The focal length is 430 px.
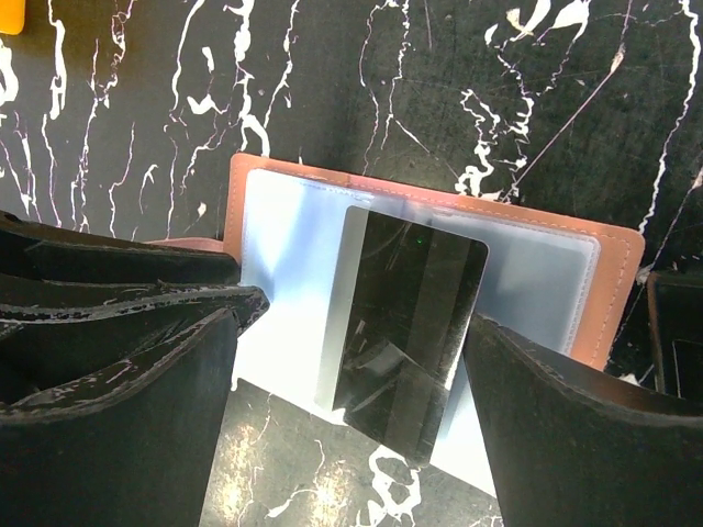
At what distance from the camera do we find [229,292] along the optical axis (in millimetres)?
161

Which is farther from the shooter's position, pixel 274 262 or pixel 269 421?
pixel 269 421

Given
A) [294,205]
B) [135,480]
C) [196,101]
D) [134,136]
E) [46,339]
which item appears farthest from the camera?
[134,136]

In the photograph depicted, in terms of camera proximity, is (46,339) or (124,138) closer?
(46,339)

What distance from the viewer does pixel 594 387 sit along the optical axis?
0.081 meters

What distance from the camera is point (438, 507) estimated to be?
6.93 inches

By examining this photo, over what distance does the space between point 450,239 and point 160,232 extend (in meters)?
0.155

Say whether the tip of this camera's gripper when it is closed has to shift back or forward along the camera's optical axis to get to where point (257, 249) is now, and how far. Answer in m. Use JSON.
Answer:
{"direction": "forward", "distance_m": 0.035}

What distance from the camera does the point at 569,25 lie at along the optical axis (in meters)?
0.131

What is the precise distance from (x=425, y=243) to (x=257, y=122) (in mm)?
95

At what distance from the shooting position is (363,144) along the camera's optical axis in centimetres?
16.6

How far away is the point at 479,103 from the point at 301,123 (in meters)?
0.071

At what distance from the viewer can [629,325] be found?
0.447ft

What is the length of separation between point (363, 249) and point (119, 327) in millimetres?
84

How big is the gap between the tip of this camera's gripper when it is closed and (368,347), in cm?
1.6

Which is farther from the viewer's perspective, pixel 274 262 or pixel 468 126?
pixel 274 262

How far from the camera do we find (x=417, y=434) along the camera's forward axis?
155 mm

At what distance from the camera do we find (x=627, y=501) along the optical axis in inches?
2.53

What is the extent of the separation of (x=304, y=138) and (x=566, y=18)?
0.328 ft

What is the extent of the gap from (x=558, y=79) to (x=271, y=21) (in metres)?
0.114

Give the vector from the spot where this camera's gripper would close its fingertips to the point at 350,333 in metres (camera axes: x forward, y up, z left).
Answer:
(0.014, -0.005, 0.000)

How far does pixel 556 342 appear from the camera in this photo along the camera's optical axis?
0.141 metres

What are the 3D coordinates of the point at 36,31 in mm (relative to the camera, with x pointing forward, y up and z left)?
(240, 133, 180)

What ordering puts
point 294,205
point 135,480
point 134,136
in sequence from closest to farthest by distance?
point 135,480 → point 294,205 → point 134,136

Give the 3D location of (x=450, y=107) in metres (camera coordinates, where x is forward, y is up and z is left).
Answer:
(0.150, 0.056, -0.033)

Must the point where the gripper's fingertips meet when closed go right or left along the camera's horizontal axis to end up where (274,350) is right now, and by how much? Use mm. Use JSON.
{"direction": "left", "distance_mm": 34}

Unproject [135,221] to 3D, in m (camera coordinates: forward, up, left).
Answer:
(0.229, 0.025, 0.118)
